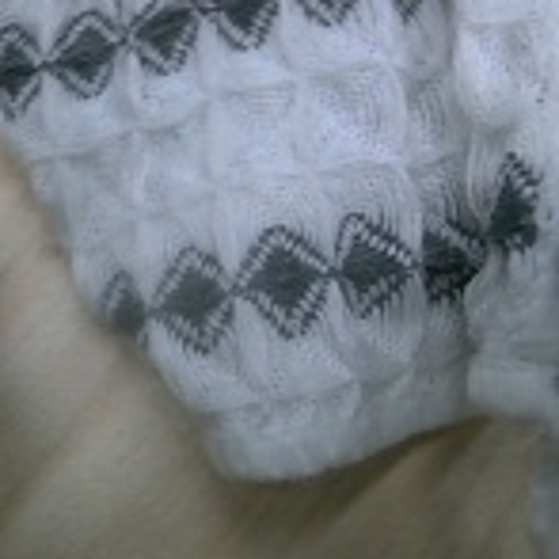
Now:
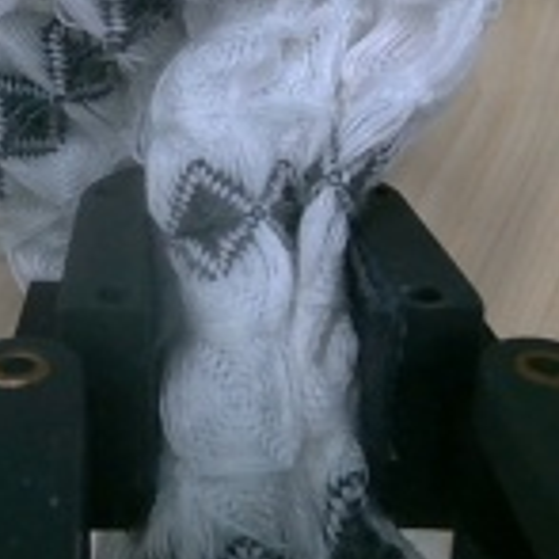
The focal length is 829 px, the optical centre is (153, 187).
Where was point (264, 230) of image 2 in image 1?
moved
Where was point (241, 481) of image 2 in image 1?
out of view
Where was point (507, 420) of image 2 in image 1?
on the gripper
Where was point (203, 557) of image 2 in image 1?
out of view
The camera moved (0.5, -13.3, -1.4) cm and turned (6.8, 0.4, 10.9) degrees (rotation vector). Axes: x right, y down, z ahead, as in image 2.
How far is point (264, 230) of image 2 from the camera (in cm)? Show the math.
Match in image 1: it moved, so can't triangulate
Estimated depth ≈ 8.3 cm
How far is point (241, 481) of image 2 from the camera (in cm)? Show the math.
Match in image 1: out of view, so can't triangulate
Estimated depth ≈ 7.5 cm
